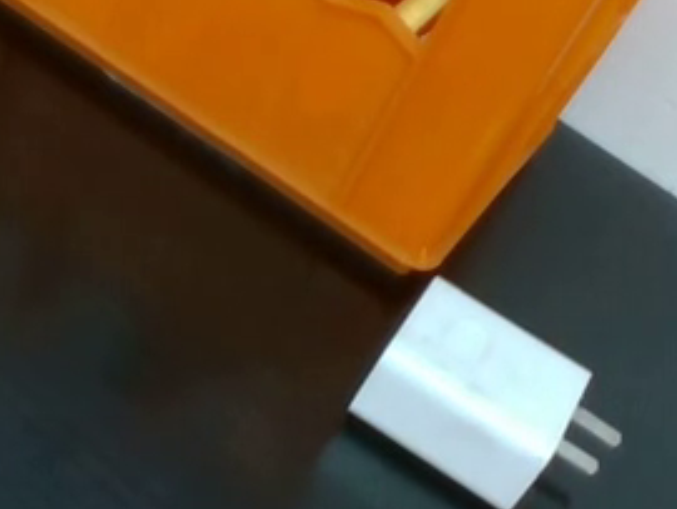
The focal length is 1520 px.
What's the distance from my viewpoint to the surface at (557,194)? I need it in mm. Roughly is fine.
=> 557 mm
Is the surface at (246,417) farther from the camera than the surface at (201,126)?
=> no
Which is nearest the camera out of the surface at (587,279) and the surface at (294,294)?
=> the surface at (294,294)
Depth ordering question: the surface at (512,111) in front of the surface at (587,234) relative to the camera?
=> yes
